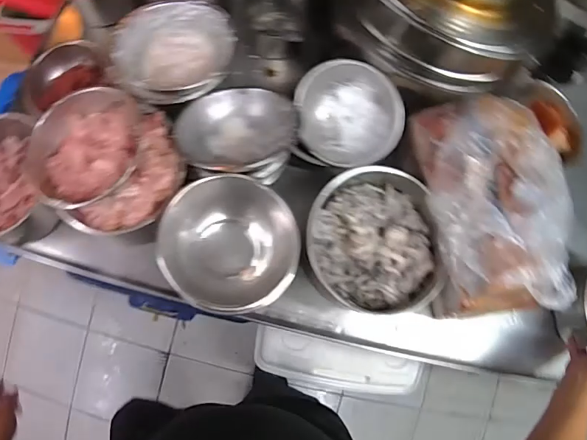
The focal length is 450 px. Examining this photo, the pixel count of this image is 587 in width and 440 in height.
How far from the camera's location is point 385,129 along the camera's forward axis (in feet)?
2.137

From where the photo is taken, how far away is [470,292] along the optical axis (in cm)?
55.1

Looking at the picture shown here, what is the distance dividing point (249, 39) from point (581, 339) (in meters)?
0.809

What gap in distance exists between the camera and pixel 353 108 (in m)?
0.701

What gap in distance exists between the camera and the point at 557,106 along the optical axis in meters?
0.741

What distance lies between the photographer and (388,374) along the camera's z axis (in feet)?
3.791

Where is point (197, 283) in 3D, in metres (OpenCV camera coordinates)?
(-0.120, 0.080, 0.558)

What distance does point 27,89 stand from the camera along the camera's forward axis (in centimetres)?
67.8

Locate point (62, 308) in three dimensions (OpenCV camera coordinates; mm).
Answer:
(-840, 322, 1478)

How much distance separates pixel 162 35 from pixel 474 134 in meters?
0.476

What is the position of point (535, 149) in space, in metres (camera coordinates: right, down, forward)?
(0.337, -0.099, 0.558)

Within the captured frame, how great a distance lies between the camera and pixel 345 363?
3.709 feet

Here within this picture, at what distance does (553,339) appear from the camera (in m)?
0.715

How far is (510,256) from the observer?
20.58 inches
